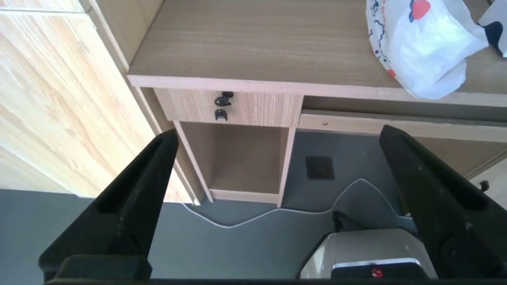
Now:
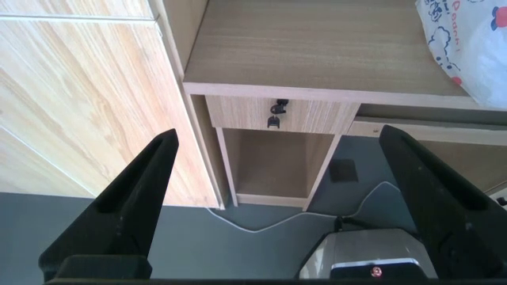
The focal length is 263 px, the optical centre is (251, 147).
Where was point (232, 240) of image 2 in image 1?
[205, 235]
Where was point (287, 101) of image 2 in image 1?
[232, 94]
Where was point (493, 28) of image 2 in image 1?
[411, 21]
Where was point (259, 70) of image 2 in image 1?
[202, 63]
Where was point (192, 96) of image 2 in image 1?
[142, 89]
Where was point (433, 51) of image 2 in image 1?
[372, 45]
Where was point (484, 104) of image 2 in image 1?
[416, 95]
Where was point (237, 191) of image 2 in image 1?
[210, 187]
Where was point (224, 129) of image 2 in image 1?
[181, 122]
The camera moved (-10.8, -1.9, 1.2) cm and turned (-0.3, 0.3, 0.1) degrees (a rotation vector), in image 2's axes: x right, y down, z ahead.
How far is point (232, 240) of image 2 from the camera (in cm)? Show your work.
In image 1: (205, 235)
Lens distortion: small
With the camera's turn undone = (205, 235) rotated by (0.3, -0.3, -0.1) degrees = (204, 234)
Shift in x = 204 - 232 = -28 px
Pixels from centre = 204 - 251 = -47 px
Depth = (focal length * move right - pixels from centre * move ahead) / shift = (263 * (-10.8) - (-47) * 1.2) / (-28) = (-2840.4 - (-56.4)) / (-28) = -2784 / (-28) = 99.4 cm
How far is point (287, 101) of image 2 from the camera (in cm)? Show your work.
In image 1: (232, 94)
Lens distortion: small
With the camera's turn undone = (232, 94) rotated by (0.3, -0.3, -0.1) degrees = (231, 93)
Shift in x = 231 - 287 = -56 px
Pixels from centre = 231 - 251 = -20 px
Depth = (focal length * move right - pixels from centre * move ahead) / shift = (263 * (-10.8) - (-20) * 1.2) / (-56) = (-2840.4 - (-24)) / (-56) = -2816.4 / (-56) = 50.3 cm
